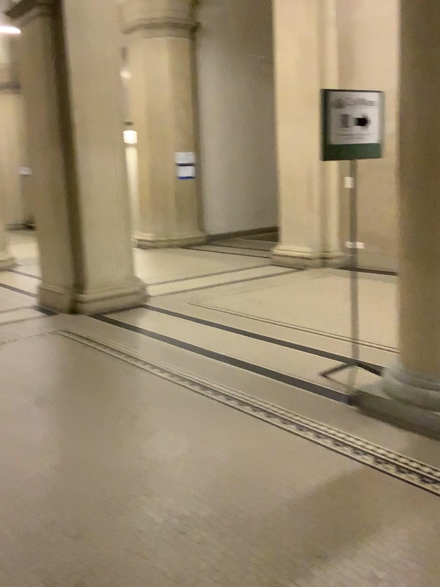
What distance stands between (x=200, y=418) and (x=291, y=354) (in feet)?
4.35

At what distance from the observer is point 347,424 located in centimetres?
346

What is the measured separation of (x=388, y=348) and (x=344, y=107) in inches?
76.0

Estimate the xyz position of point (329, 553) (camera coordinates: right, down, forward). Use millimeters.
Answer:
(396, 940, 2331)

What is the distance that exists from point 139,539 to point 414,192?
2261mm

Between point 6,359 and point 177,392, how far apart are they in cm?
163

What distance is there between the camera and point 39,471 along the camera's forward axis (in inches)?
119

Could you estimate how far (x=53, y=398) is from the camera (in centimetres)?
403

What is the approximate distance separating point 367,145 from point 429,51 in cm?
70

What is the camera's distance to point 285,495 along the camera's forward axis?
2739 millimetres

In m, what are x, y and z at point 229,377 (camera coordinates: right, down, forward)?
(0.07, 0.57, 4.32)

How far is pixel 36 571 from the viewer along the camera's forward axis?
2.28 metres

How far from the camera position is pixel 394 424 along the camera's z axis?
3427mm

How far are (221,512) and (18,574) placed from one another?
2.66ft

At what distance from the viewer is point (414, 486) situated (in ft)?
9.15

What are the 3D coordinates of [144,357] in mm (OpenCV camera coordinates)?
(-583, 492, 4858)

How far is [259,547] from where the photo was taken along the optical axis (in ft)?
7.81

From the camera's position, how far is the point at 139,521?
257 centimetres
